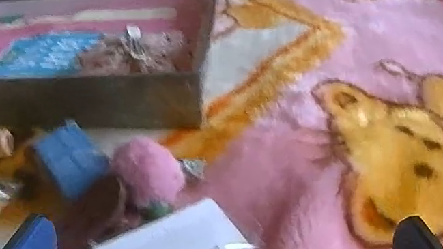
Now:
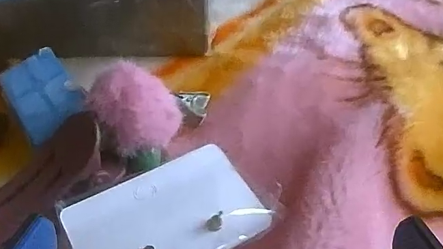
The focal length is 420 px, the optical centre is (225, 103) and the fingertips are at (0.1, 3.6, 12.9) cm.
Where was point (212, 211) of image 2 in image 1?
[210, 247]
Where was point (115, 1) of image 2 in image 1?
[127, 84]
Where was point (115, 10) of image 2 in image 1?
[127, 92]
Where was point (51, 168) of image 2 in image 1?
[83, 217]
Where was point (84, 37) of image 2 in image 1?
[101, 113]
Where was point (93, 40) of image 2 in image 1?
[108, 115]
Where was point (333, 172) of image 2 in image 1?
[301, 217]
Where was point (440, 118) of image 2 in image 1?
[391, 172]
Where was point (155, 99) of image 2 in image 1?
[164, 164]
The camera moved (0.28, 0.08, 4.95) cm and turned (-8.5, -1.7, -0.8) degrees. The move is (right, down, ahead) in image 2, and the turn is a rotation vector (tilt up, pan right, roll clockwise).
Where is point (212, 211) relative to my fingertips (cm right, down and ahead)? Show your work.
Match in image 1: (210, 247)
Lens distortion: too large to triangulate
Estimated depth: about 13.2 cm
Right of the camera = (x - centre x) * depth / focal length = (212 - 225) * 13.2 / 420 = -0.4 cm
Down from the camera = (y - centre y) * depth / focal length = (211 - 103) * 13.2 / 420 = 3.4 cm
From the fingertips = (right, down, depth) - fingertips = (-0.4, 3.4, 13.2) - (0.1, 3.6, 12.9) = (-0.5, -0.2, 0.3) cm
Between the fingers? yes
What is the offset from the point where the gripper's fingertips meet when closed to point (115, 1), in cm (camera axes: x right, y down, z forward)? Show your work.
Match in image 1: (127, 84)
Lens distortion: too large to triangulate
Estimated depth: about 19.3 cm
Right of the camera: about -5.3 cm
Down from the camera: about -4.9 cm
From the fingertips = (right, down, depth) - fingertips = (-5.3, -4.9, 19.3) - (0.1, 3.6, 12.9) = (-5.4, -8.5, 6.4) cm
Between the fingers? no
